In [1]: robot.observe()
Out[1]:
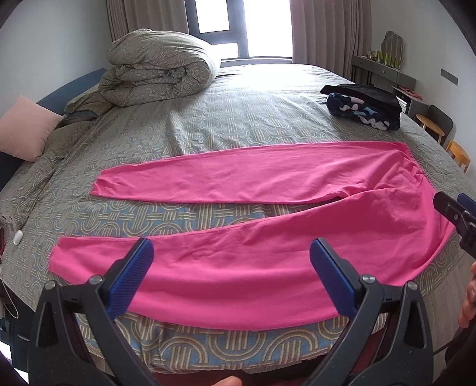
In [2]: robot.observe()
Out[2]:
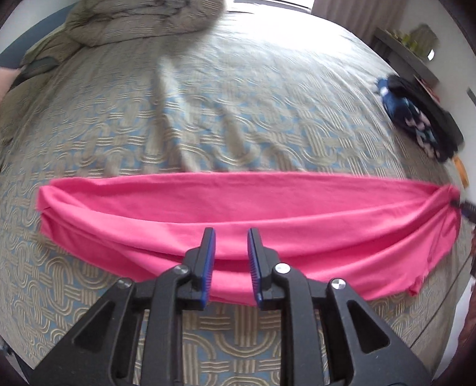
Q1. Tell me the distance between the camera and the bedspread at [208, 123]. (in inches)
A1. about 10.4 in

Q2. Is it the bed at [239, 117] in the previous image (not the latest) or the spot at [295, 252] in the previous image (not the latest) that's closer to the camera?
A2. the spot at [295, 252] in the previous image (not the latest)

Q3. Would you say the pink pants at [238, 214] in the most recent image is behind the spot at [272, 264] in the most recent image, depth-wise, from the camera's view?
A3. yes

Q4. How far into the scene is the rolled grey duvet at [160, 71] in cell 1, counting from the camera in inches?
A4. about 28.2 in

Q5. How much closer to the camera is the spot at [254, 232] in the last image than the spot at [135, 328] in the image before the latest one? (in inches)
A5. 2.2 in

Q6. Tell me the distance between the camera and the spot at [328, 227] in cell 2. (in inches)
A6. about 8.1 in

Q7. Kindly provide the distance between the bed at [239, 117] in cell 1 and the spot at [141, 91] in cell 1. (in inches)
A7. about 23.9 in

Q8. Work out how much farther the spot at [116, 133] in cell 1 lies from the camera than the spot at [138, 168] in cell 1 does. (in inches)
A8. about 7.4 in

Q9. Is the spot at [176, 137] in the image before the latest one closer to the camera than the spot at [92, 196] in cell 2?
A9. no

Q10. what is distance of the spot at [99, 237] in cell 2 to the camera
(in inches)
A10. about 6.7 in

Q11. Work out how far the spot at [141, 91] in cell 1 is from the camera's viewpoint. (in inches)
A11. about 30.0 in

